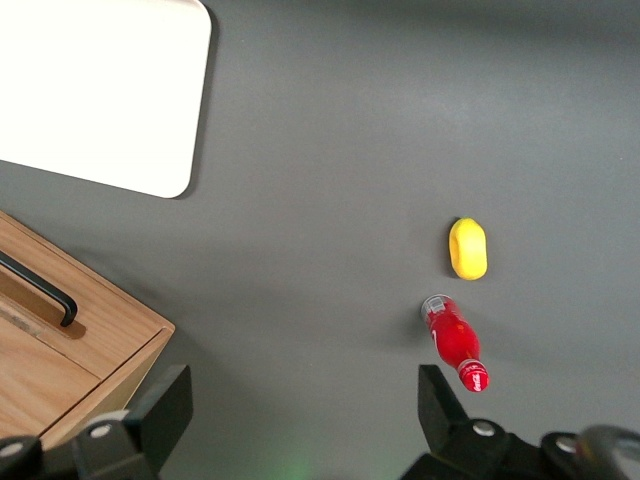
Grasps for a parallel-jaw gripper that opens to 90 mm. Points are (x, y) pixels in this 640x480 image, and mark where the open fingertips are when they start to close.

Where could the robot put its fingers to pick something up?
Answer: [[447, 375], [488, 355]]

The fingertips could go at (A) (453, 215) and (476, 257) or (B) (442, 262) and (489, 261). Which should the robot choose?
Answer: B

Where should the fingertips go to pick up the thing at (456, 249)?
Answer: [[440, 240], [488, 239]]

